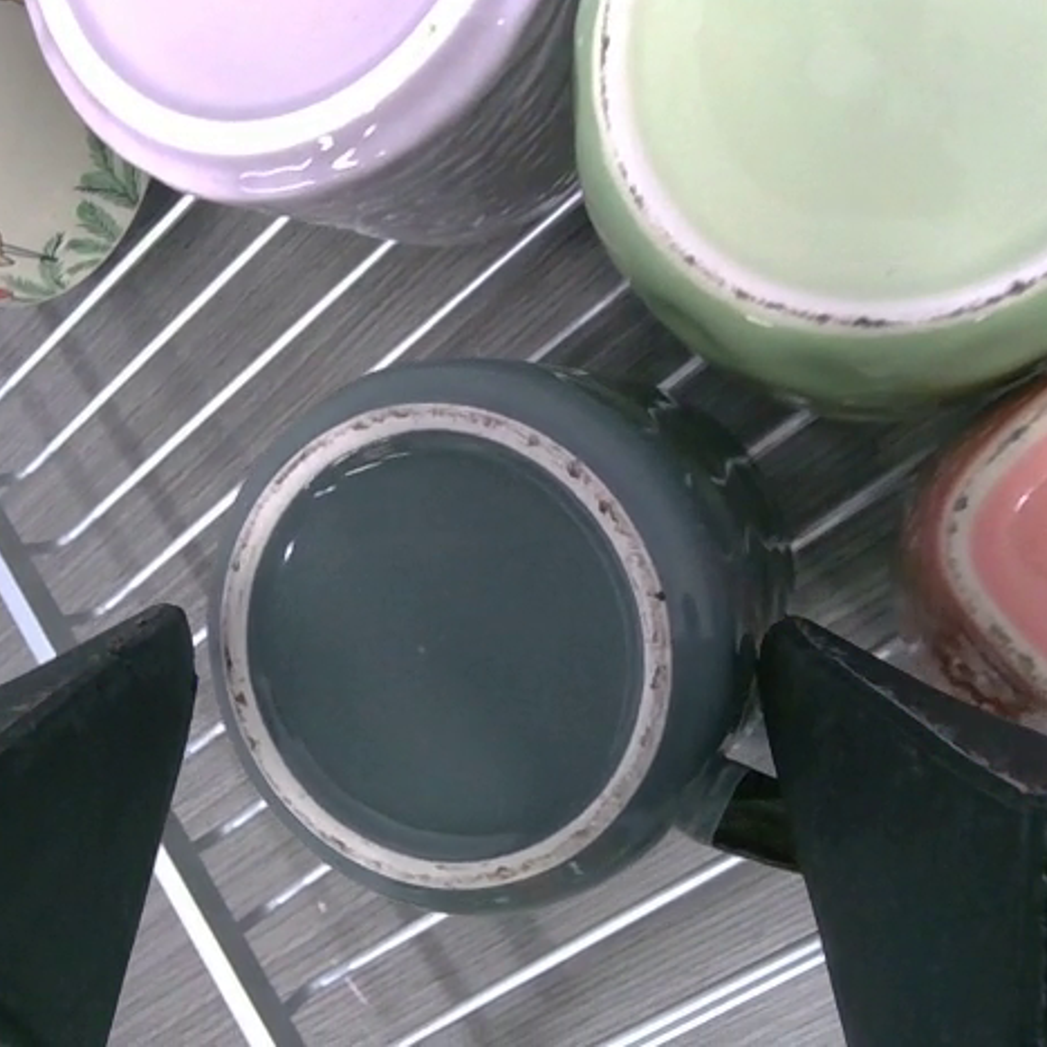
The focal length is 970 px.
Which image half, right or left, should the arm drop a lid in so it is on the other side from the rack bars? -> Right
Once the picture is given a quarter turn to the right, is the upturned dark grey cup at (453,622) positioned higher or lower than the rack bars? -> Lower
To get the pale green cup at (922,151) more centred, should the arm rotate the camera a bit left? -> No
Would an on-camera flash light the upturned dark grey cup at (453,622) less strongly than the rack bars? -> No
Suppose the rack bars and the upturned dark grey cup at (453,622) were shifted, keeping their distances from the camera, so it looked straight through both. Which would be at the back, the rack bars or the upturned dark grey cup at (453,622)? -> The rack bars
